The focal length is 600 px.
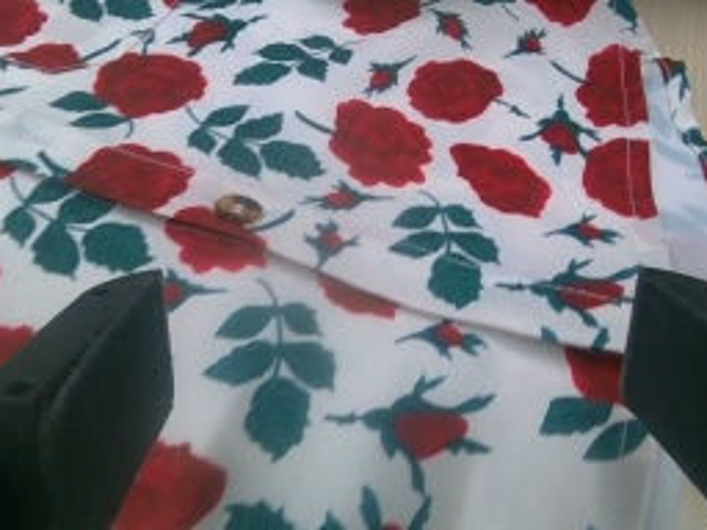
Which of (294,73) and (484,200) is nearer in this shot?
(484,200)

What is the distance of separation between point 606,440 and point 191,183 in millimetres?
121

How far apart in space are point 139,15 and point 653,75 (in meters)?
0.18

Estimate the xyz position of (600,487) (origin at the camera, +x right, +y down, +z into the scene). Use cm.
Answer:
(5.1, 4.6, 12.4)

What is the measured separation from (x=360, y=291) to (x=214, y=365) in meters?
0.04

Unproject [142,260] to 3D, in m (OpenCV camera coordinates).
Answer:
(-0.054, -0.001, 0.151)

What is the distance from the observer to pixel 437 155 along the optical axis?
0.19 m

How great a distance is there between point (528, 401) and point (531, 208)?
6.3cm

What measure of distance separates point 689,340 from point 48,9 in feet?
0.74

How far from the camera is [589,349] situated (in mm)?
144

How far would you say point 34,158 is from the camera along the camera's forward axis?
0.16m

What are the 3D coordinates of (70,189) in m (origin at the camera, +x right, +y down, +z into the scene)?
(-0.078, -0.021, 0.163)

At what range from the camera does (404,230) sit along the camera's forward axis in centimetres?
16.6

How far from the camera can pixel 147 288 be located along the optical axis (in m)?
0.09

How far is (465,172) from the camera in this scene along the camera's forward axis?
0.602ft

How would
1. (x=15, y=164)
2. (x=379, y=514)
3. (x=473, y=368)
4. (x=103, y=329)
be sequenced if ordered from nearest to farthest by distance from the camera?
(x=103, y=329) → (x=379, y=514) → (x=473, y=368) → (x=15, y=164)

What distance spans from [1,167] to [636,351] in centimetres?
16.5

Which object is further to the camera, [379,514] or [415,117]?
[415,117]

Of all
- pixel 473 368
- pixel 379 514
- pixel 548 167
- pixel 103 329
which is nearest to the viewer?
pixel 103 329

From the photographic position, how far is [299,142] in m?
0.18

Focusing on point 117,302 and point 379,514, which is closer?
point 117,302

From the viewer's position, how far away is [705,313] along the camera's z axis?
0.261 ft

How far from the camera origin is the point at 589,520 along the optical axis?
0.12 meters
